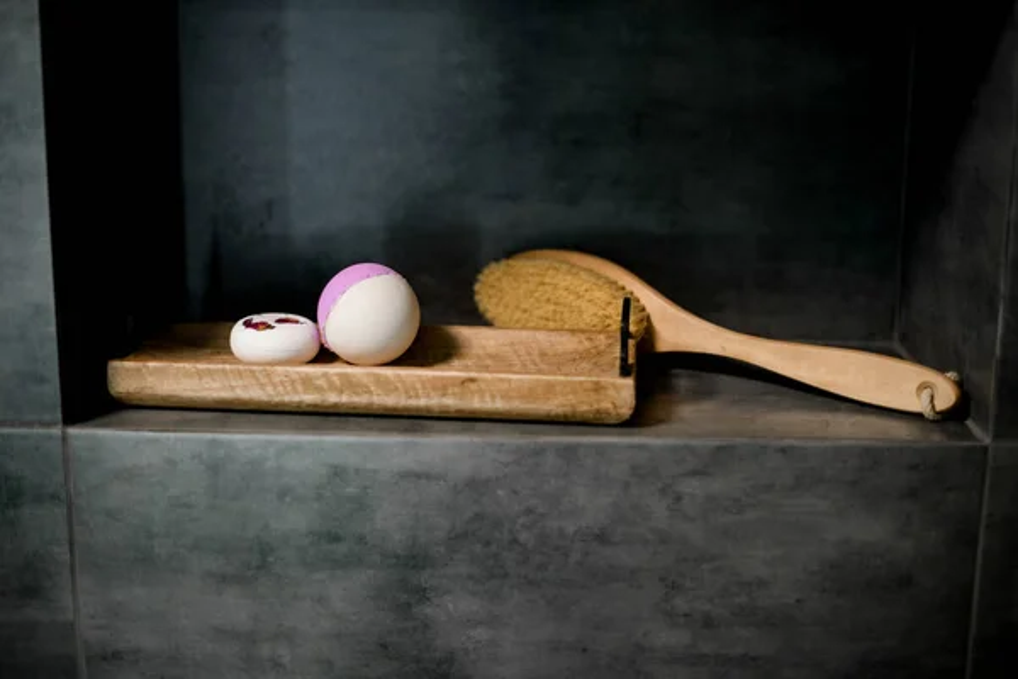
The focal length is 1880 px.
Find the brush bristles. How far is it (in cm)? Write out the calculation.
Location: (553, 297)
Opposite edges: (474, 286), (645, 311)
Size in pixels = √((645 - 474)² + (311 - 286)²) = 173 px
Physical size ≈ 12.2 cm
Distance = focal length · physical size / size in pixels = 1880 · 12.2 / 173 = 132.6 cm
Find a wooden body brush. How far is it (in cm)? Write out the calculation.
Location: (684, 331)
Opposite edges: (481, 274), (959, 399)
Size in pixels = √((959 - 481)² + (399 - 274)²) = 494 px
Physical size ≈ 34.4 cm
Distance = focal length · physical size / size in pixels = 1880 · 34.4 / 494 = 130.9 cm
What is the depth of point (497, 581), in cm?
119.1
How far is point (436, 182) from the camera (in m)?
1.401
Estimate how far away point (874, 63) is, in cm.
137.8
